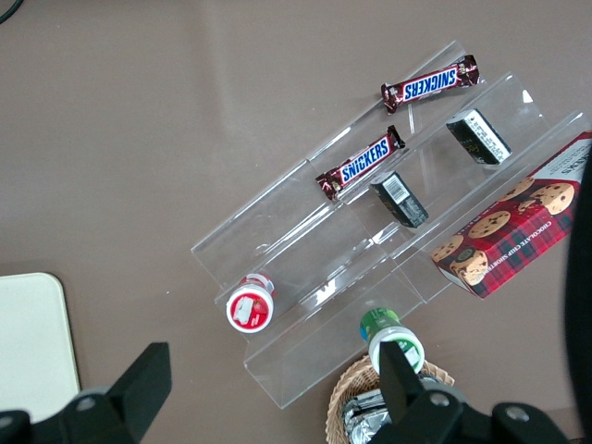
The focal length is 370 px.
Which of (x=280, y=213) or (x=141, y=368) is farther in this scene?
(x=280, y=213)

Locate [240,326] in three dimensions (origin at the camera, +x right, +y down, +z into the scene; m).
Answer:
(-0.072, 0.126, 0.429)

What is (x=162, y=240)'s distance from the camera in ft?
1.932

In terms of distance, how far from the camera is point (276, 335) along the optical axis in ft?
1.744

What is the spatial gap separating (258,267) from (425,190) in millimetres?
294

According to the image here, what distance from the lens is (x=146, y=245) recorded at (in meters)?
0.589

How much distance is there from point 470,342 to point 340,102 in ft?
1.476

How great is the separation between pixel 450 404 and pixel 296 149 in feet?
1.682

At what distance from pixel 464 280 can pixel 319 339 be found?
227 mm

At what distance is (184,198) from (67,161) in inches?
7.33

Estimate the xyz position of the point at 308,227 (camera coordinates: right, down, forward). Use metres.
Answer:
(0.011, 0.012, 0.588)

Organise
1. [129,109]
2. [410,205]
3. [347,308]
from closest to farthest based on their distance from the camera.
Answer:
[410,205] → [347,308] → [129,109]

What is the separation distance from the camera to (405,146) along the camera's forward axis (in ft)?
1.647

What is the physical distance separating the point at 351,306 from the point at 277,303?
0.490 feet

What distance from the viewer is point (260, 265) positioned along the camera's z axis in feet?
1.927

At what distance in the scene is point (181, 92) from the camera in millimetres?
570

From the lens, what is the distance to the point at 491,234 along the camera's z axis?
1.261 ft

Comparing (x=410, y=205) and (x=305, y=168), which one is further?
(x=305, y=168)

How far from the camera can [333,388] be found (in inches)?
24.55

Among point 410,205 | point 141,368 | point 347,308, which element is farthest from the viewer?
point 347,308

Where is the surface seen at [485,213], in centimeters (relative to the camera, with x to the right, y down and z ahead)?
(22.7, -0.8, 45.6)

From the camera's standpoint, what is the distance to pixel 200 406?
0.619 meters

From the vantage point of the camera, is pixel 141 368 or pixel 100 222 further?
pixel 100 222
